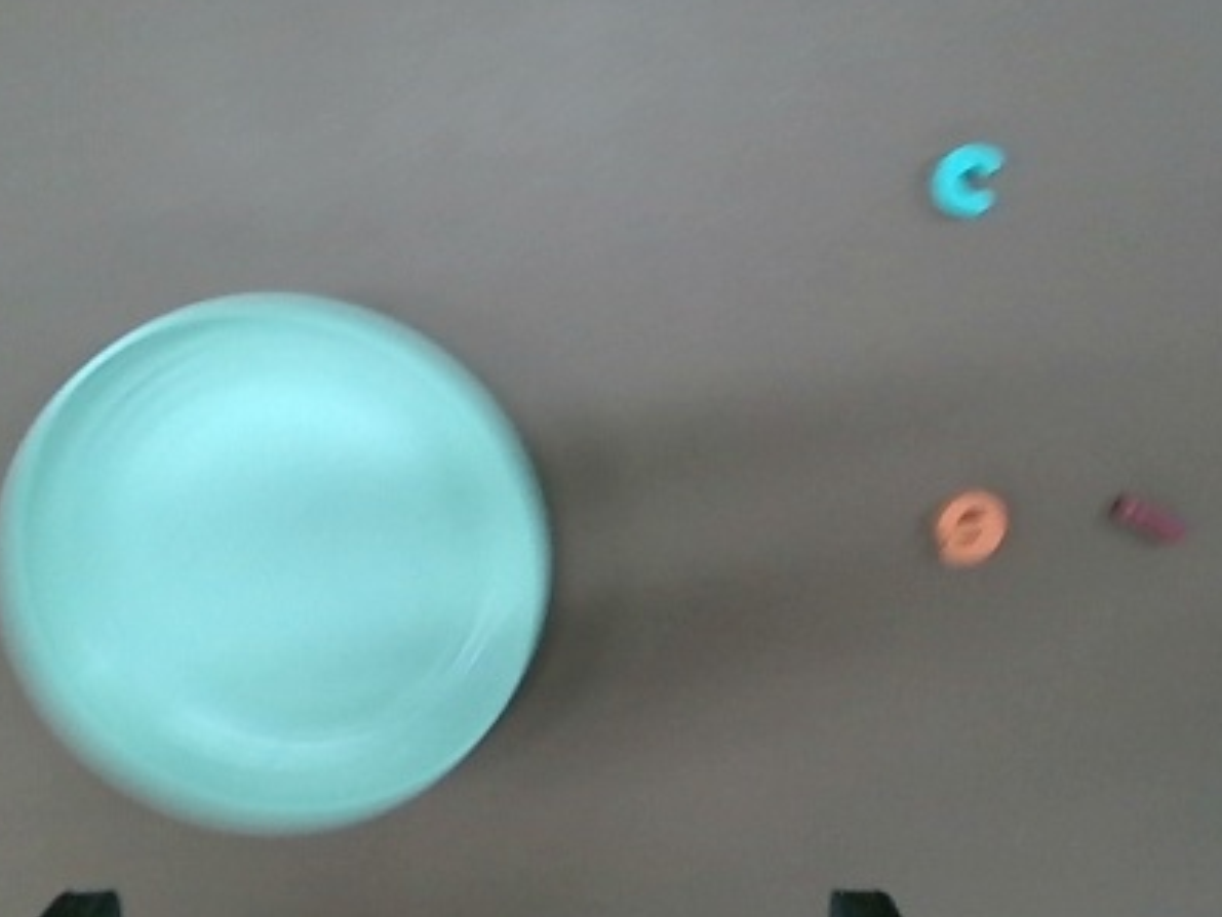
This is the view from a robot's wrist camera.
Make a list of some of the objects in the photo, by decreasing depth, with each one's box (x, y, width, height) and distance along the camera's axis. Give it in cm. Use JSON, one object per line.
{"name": "orange letter", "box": [936, 489, 74, 77], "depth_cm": 45.8}
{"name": "blue letter", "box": [930, 142, 73, 76], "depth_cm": 43.1}

